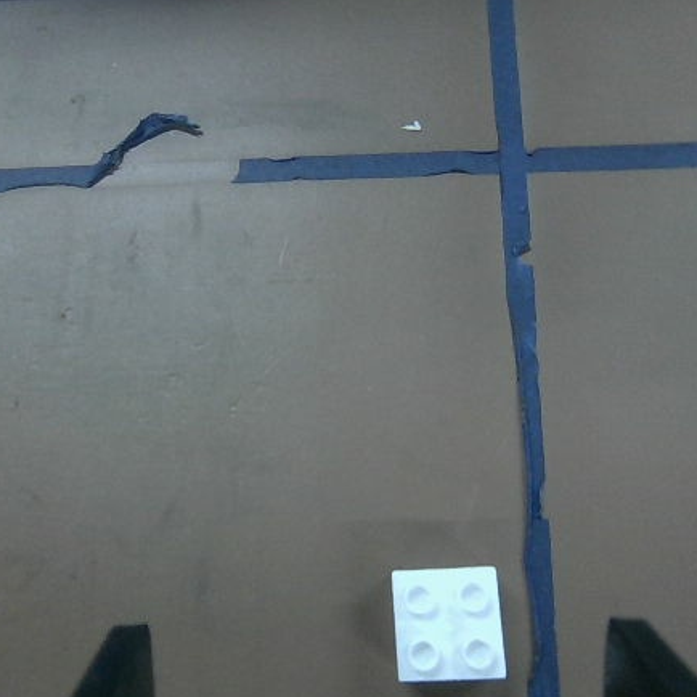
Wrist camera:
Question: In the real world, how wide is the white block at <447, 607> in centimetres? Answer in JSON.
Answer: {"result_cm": 3.1}

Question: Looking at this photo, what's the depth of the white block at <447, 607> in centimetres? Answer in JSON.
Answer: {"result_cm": 22.4}

